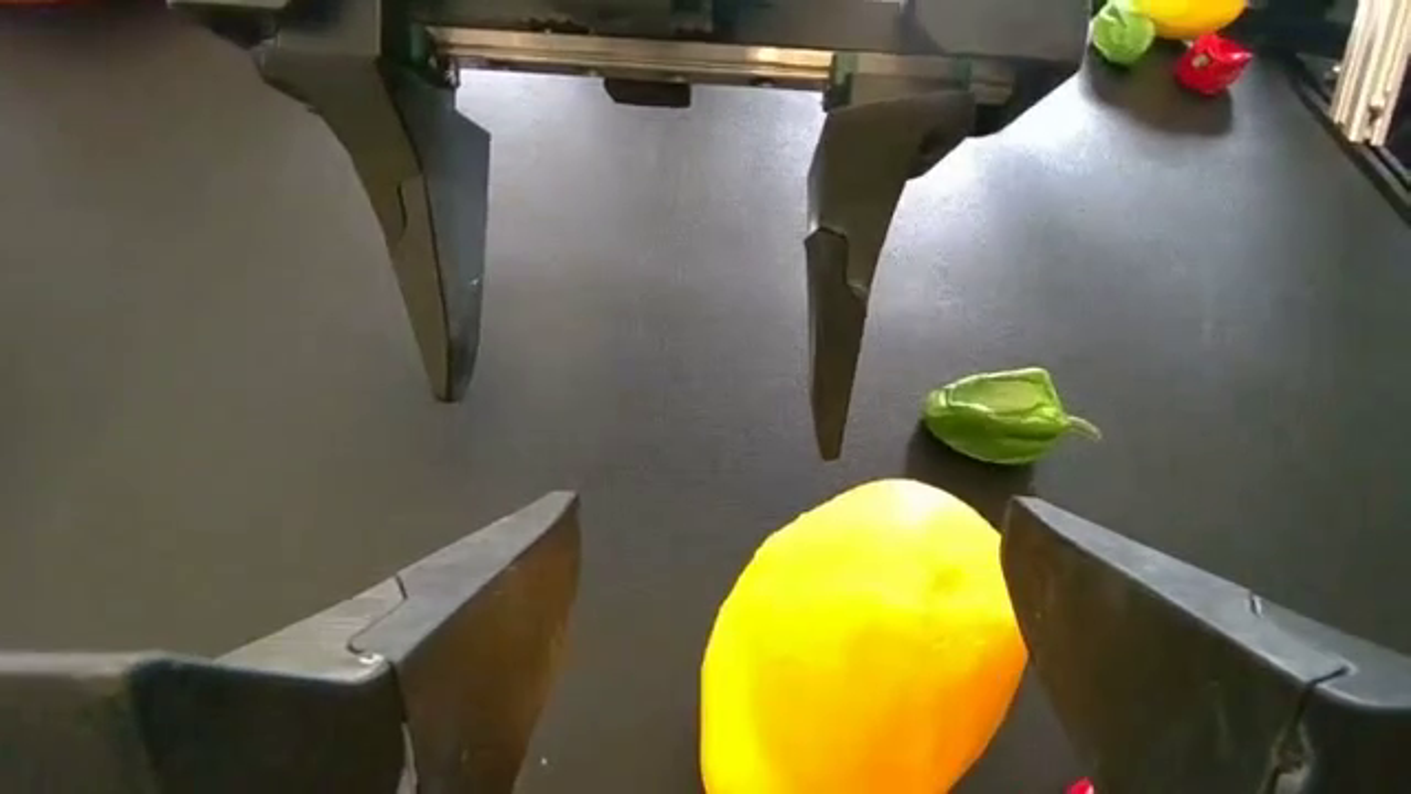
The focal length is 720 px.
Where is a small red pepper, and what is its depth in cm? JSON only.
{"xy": [1213, 65], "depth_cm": 37.6}
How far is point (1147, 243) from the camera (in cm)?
29.3
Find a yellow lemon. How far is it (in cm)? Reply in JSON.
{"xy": [865, 651], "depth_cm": 11.4}
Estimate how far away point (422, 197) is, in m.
0.151
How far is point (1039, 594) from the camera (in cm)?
9.0
